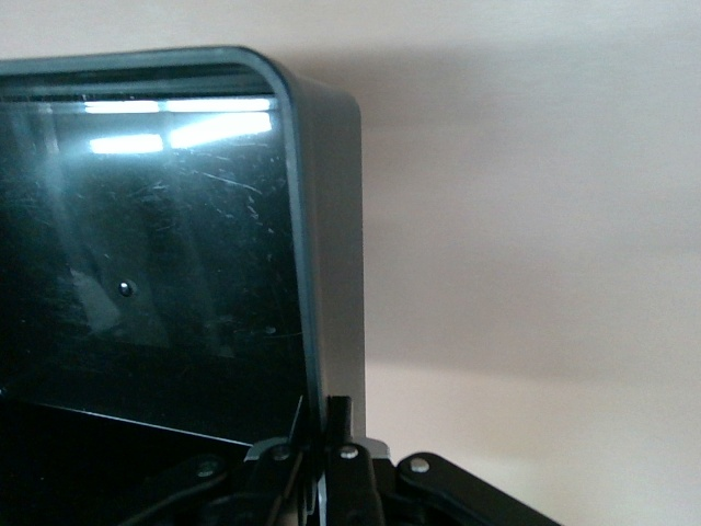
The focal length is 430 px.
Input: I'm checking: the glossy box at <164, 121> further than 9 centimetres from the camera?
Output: Yes.
